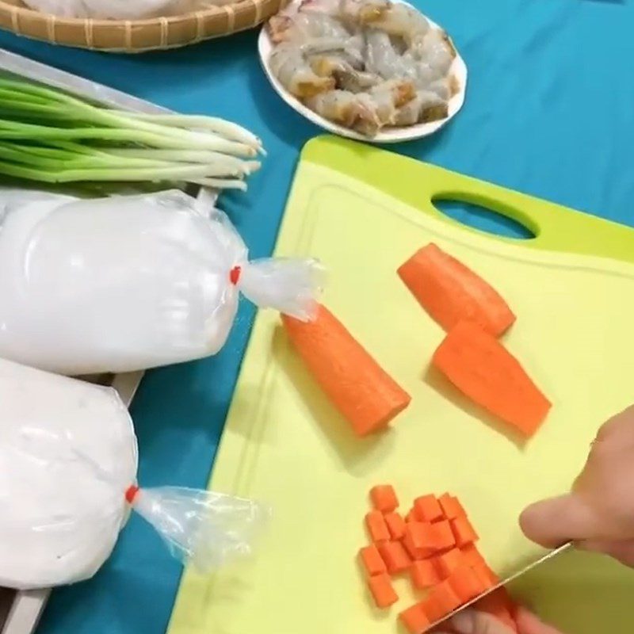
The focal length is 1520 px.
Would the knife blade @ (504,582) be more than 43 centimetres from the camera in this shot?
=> yes
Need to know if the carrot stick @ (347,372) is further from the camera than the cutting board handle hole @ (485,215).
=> no
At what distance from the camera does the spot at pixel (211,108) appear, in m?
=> ~1.219 metres
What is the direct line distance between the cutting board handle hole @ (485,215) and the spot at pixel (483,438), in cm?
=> ~21.8 centimetres
